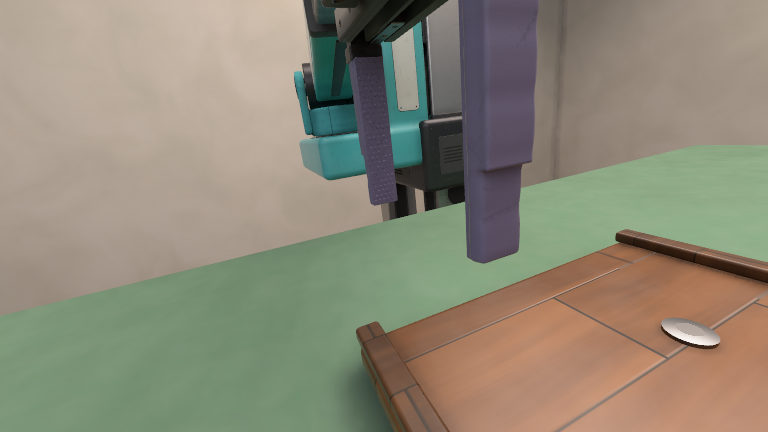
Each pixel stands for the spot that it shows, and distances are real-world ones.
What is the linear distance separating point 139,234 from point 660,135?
3.271m

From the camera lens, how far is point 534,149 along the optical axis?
2544 mm

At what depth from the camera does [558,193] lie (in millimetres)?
638

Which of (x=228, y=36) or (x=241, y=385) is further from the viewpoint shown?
(x=228, y=36)

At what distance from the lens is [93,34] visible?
133.6cm

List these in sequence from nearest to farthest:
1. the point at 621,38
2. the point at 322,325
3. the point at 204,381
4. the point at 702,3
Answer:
1. the point at 204,381
2. the point at 322,325
3. the point at 702,3
4. the point at 621,38

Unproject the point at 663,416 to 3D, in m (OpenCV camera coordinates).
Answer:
(0.145, 0.104, 0.150)

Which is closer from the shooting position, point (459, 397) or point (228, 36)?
point (459, 397)

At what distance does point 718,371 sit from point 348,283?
1.033 feet

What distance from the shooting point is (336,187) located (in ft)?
6.365

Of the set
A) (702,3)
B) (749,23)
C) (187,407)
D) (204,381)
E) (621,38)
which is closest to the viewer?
(187,407)

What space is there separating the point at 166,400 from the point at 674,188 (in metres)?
0.853

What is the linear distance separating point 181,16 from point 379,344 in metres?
1.931

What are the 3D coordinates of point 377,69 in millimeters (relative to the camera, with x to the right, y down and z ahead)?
(-5, -118, 232)

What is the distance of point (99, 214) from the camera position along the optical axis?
149.3 cm

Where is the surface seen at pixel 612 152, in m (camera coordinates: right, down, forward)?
(1.755, -0.488, 2.209)

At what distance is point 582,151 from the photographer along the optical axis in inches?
95.08

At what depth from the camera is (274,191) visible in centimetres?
179.5

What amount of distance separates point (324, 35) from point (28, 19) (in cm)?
180.0

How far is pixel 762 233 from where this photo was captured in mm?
365

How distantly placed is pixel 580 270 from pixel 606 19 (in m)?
2.684

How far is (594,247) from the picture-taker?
0.383m

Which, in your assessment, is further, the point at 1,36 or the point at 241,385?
the point at 1,36
